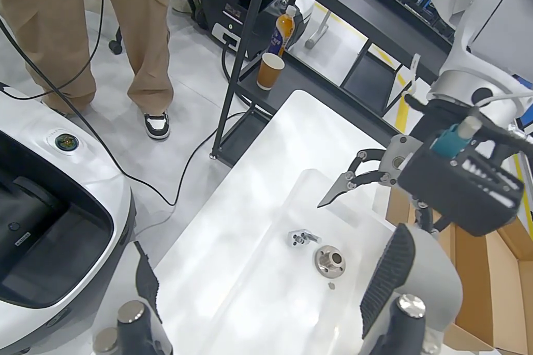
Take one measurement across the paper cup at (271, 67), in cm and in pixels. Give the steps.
True size: about 10.9 cm
Endpoints: (266, 90), (274, 54)
Size in the image = sqrt((274 - 266)^2 + (90 - 54)^2) = 37 px
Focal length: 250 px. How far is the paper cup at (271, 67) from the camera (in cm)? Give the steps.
Depth = focal length * true size / size in the image = 250 * 10.9 / 37 = 73.6 cm
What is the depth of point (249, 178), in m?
0.408
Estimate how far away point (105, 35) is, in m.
1.129
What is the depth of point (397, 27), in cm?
62.8
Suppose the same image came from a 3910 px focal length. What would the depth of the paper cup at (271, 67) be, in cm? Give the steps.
Depth = focal length * true size / size in the image = 3910 * 10.9 / 37 = 1151.9 cm
